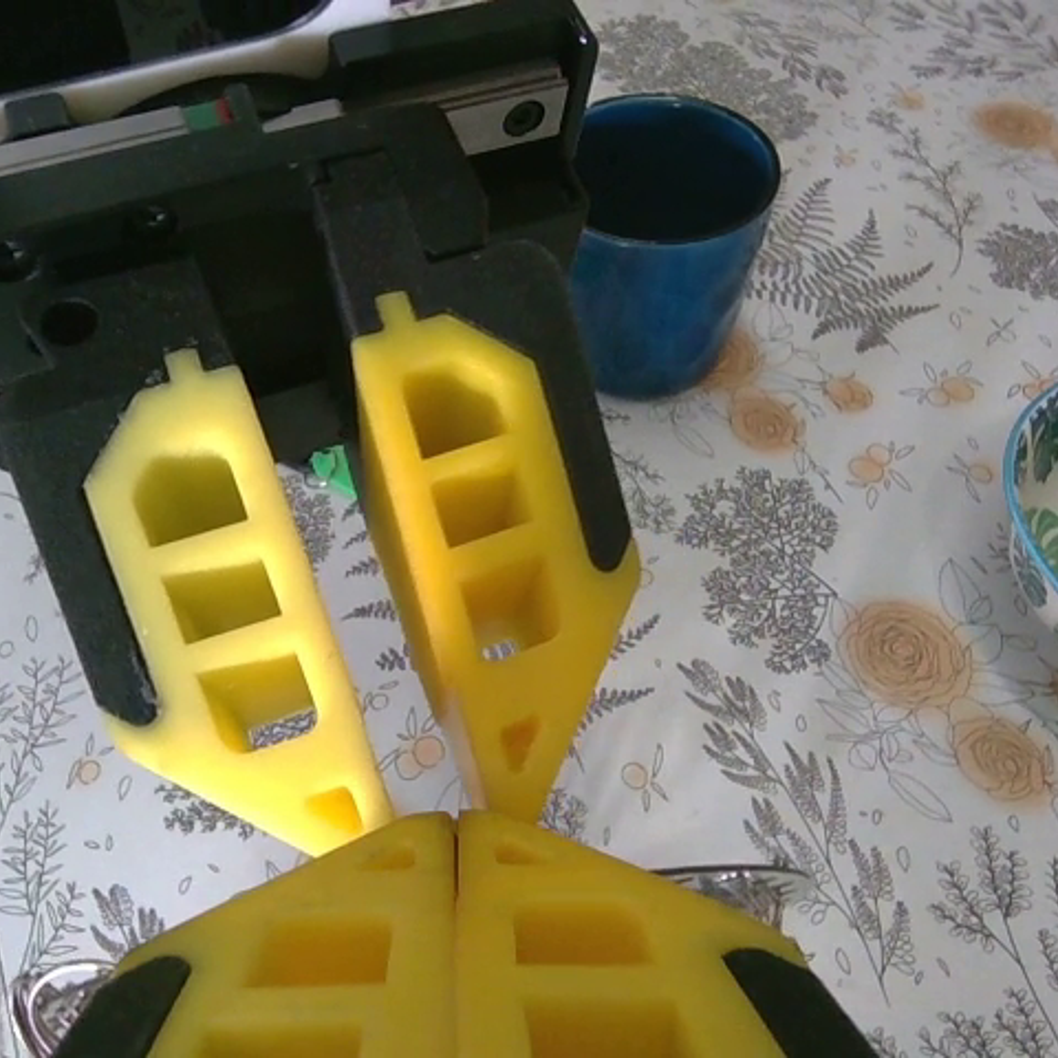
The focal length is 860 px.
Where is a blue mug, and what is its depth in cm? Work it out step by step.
Position in the image: (679, 175)
Endpoints: (669, 392), (680, 97)
Span in pixels = √((680 − 669)² + (392 − 97)²) = 295 px
True span ≈ 11.2 cm
Depth = focal length × true span / span in pixels = 860 × 11.2 / 295 = 32.7 cm
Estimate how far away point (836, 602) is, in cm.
30.3
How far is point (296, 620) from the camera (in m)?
0.094
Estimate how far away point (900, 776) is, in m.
0.269
